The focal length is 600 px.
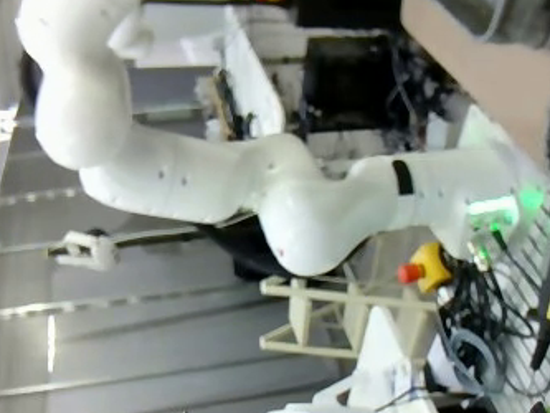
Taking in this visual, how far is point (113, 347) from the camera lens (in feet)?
10.636

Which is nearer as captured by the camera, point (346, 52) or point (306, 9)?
point (306, 9)

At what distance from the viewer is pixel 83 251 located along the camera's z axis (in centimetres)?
216.2

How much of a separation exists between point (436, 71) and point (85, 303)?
7.617ft

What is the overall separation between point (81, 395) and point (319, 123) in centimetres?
185.3

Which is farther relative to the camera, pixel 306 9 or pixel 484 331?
pixel 306 9

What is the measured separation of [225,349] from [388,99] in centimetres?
162.0

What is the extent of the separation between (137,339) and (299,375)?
0.943m

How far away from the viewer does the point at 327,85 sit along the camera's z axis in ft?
9.443

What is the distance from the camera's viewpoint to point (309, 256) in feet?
2.549

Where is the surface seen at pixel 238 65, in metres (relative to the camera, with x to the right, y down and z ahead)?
(-0.174, -0.664, 2.779)

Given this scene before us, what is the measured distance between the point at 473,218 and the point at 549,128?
412 millimetres

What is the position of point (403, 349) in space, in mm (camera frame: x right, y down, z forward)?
(245, 271, 1107)

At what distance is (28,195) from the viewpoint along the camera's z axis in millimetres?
4396

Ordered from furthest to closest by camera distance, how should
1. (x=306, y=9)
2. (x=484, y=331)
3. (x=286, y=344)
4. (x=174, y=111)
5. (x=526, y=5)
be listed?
(x=174, y=111) → (x=286, y=344) → (x=306, y=9) → (x=484, y=331) → (x=526, y=5)

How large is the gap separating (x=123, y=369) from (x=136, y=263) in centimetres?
87.3

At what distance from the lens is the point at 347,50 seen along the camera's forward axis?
286.3 centimetres

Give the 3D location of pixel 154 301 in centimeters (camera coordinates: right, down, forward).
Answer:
(-73.4, 56.4, 356.9)

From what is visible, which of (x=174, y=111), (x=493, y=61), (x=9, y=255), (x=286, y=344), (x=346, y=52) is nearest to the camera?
(x=493, y=61)

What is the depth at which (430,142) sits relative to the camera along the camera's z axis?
2.800 meters

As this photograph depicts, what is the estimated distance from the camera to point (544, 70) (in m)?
0.582

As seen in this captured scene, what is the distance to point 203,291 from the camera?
3672 mm

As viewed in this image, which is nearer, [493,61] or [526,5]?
[526,5]
